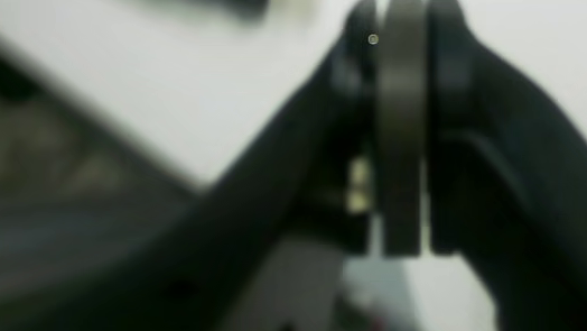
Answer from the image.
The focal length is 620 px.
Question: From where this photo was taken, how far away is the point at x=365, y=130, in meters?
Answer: around 0.093 m

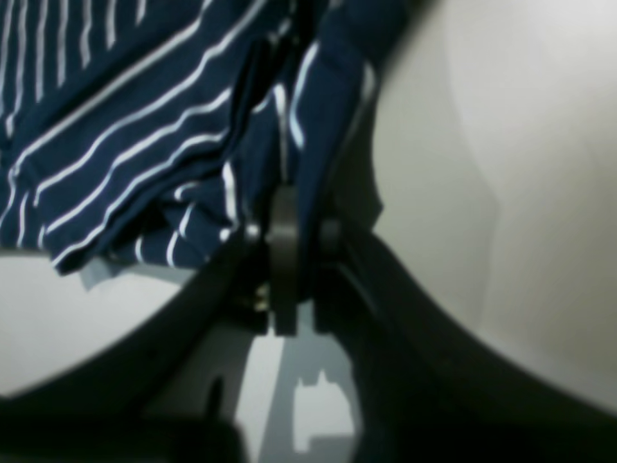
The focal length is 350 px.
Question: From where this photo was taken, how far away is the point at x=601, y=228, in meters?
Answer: around 0.125 m

